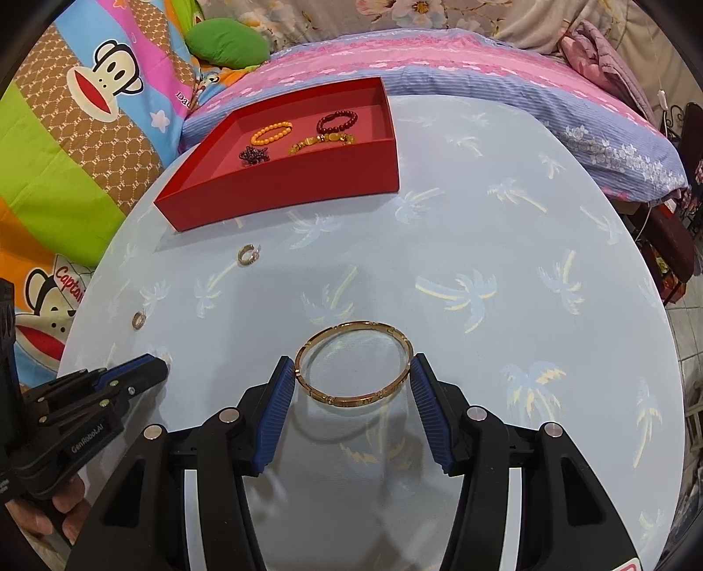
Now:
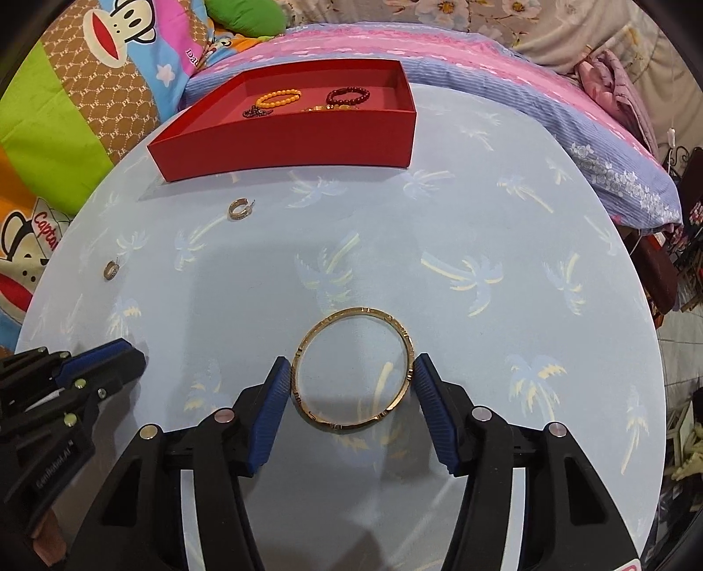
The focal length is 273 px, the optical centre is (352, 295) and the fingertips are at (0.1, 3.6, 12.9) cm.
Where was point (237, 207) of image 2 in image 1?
[245, 253]
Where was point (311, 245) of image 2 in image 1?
[315, 283]
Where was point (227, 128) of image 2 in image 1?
[225, 178]
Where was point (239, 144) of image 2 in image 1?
[238, 192]
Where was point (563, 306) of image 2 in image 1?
[560, 308]
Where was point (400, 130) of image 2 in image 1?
[385, 158]
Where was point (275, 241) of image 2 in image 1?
[283, 283]
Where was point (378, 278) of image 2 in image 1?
[377, 308]
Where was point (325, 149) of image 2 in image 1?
[318, 186]
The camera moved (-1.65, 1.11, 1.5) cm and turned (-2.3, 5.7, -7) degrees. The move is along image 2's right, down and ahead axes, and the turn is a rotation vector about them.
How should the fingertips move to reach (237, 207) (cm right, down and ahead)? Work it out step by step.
In image 1: (245, 253)
Lens distortion: too large to triangulate
Estimated depth ≈ 18.5 cm
Right of the camera ≈ -8.7 cm
Down from the camera ≈ -6.6 cm
From the fingertips = (right, down, depth) − fingertips = (-8.7, -6.6, 18.5) − (0.1, 3.6, 12.9) = (-8.8, -10.2, 5.6) cm
Between the fingers? no
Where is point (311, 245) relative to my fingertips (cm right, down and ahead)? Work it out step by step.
In image 1: (315, 283)
Lens distortion: small
With the camera's turn undone = (315, 283) rotated by (2.3, -5.7, 7) degrees = (289, 265)
Disparity in x = 289 − 311 = -22 px
Pixels from centre = 289 − 352 = -63 px
Depth = (focal length × move right − pixels from centre × move ahead) / disparity = (273 × (-1.65) − (-63) × 1.5) / (-22) = (-450.45 − (-94.5)) / (-22) = -355.95 / (-22) = 16.2 cm
Right of the camera = (x − centre x) × depth / focal length = (311 − 352) × 16.2 / 273 = -2.4 cm
Down from the camera = (y − centre y) × depth / focal length = (245 − 295) × 16.2 / 273 = -3.0 cm
From the fingertips = (right, down, depth) − fingertips = (-2.4, -3.0, 16.2) − (0.1, 3.6, 12.9) = (-2.5, -6.6, 3.3) cm
Between the fingers? no
